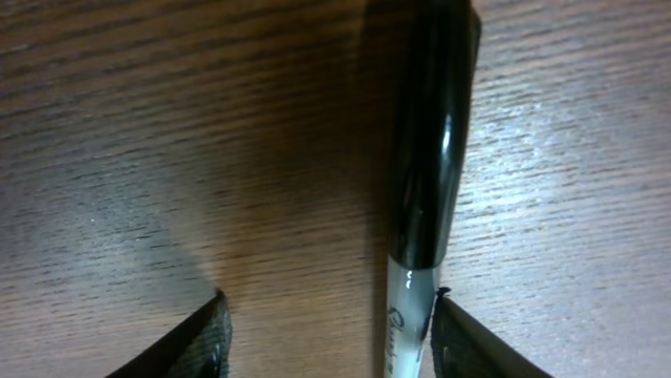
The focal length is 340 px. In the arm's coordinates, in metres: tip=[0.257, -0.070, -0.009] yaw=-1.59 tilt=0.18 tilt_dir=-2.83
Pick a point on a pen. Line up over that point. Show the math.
Pen: pixel (434, 105)
Spot straight below the gripper: (331, 301)
Error right in the picture ≈ 0.017 m
Error up in the picture ≈ 0.060 m
Picture right, in the arm's axes = (cos(yaw), sin(yaw)) = (cos(-1.59), sin(-1.59)) = (-0.019, -1.000)
Picture up, in the arm's axes = (-sin(yaw), cos(yaw)) = (1.000, -0.019)
Move = error right × picture right + error up × picture up = 0.017 × (-0.019, -1.000) + 0.060 × (1.000, -0.019) = (0.060, -0.018) m
Target = tip + move = (0.257, -0.070) + (0.060, -0.018) = (0.317, -0.088) m
Length of the move = √(0.060² + (-0.018)²) = 0.063 m
Lined up before moving (within 0.02 m)? 0.063 ≥ 0.02, so no
